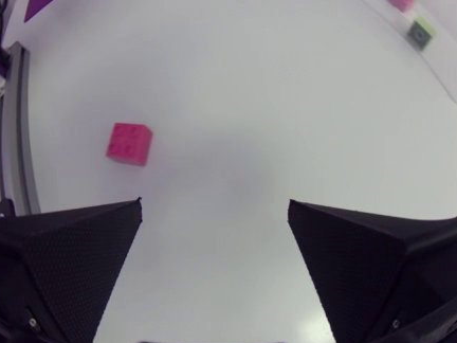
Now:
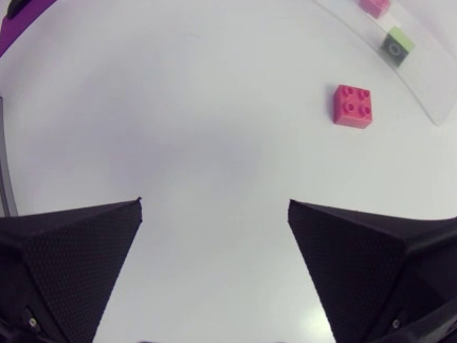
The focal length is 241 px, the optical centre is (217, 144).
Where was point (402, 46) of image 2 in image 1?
[426, 31]
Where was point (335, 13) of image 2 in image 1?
[368, 3]
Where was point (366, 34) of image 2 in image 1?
[394, 22]
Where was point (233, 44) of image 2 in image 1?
[282, 15]
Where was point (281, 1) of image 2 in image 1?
out of view
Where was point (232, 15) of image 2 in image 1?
out of view
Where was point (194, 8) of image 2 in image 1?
out of view
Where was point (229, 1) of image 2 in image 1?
out of view
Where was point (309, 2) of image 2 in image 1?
out of view
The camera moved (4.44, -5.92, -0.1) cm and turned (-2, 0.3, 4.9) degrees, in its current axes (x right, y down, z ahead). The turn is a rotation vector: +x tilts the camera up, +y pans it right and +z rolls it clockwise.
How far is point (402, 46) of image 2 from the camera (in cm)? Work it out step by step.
Match in image 1: (426, 31)
Lens distortion: too large to triangulate
Depth ≈ 17.6 cm
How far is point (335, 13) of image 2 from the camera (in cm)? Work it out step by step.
Match in image 1: (368, 3)
Lens distortion: too large to triangulate
Depth ≈ 23.4 cm
